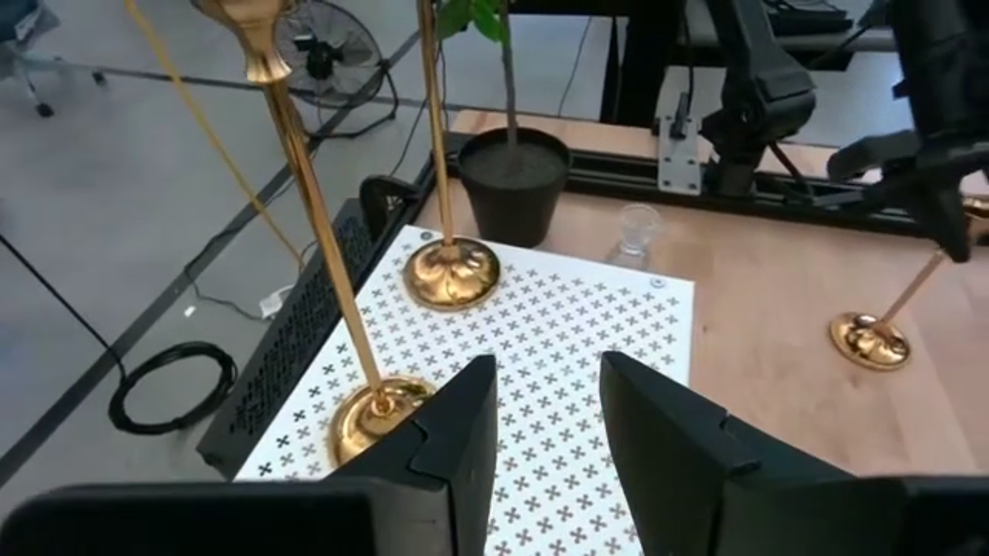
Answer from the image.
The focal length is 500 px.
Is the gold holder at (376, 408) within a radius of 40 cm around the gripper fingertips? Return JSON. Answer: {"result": true}
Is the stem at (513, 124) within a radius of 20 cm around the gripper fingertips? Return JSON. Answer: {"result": false}
